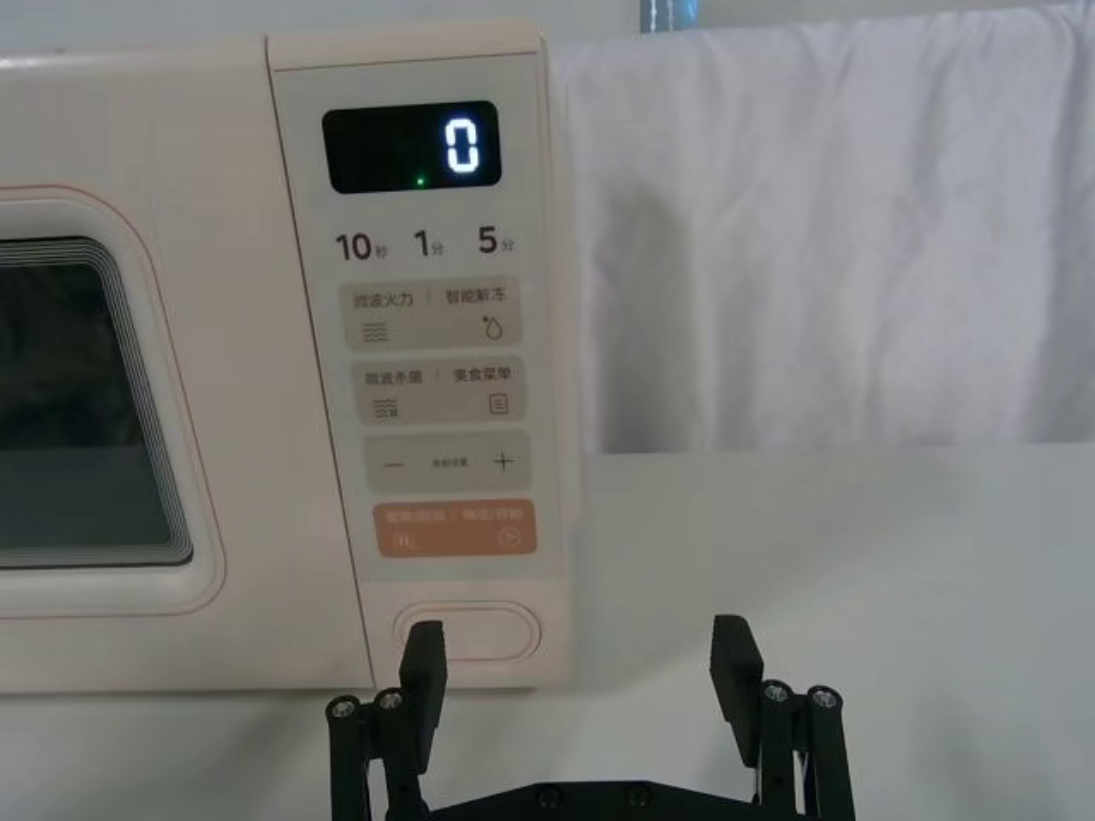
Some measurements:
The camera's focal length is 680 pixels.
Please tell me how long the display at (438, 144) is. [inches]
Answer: I'd put the display at (438, 144) at 2.0 inches.
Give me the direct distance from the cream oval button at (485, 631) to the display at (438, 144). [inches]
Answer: The distance is about 6.9 inches.
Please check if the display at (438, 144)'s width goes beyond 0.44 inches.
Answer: yes
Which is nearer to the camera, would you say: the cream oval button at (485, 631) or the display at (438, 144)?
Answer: The display.
